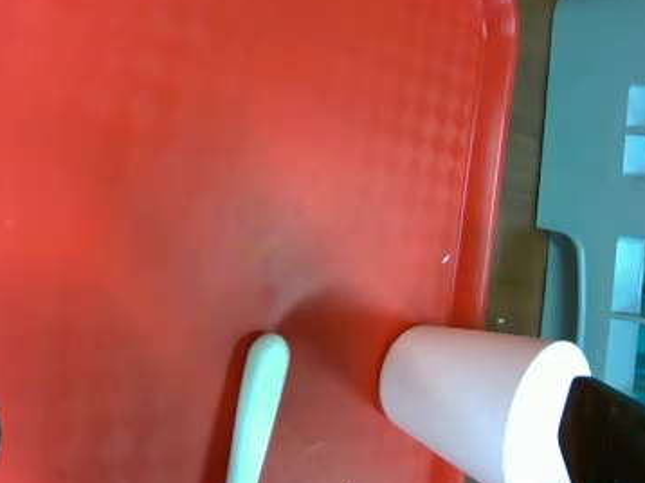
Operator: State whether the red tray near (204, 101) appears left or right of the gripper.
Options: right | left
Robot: left
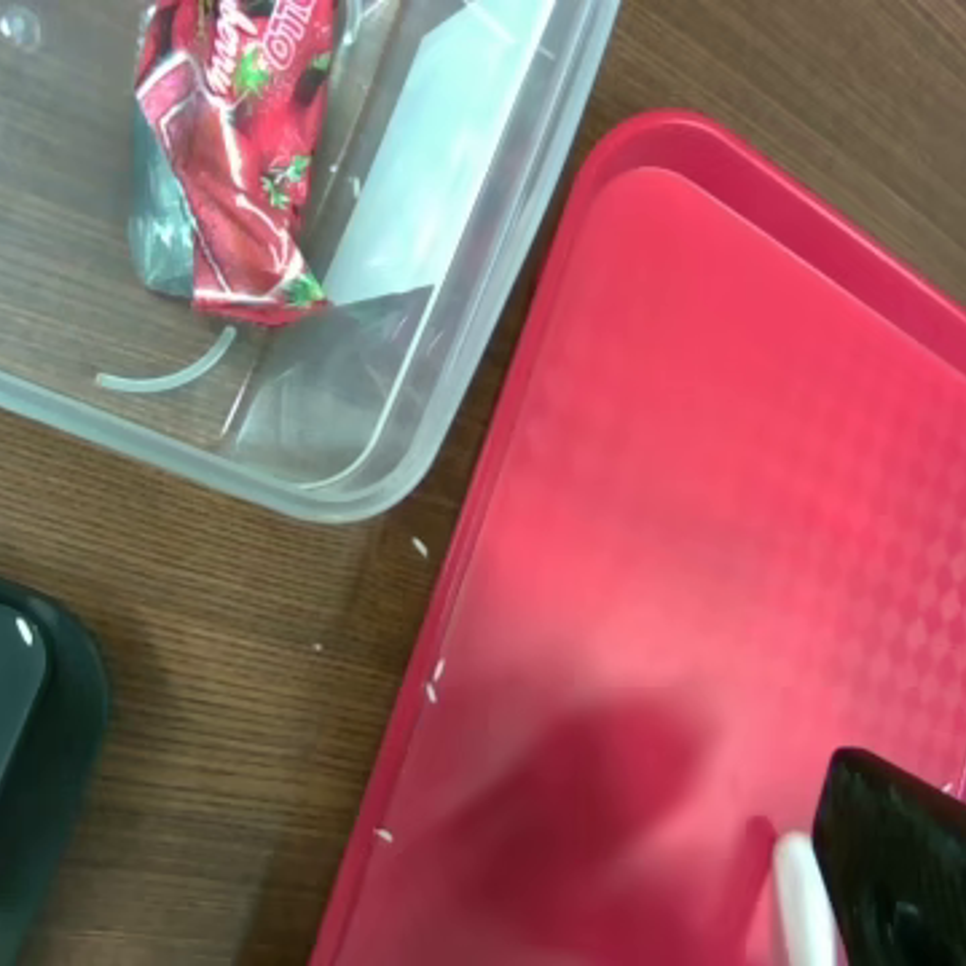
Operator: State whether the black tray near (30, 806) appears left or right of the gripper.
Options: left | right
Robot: left
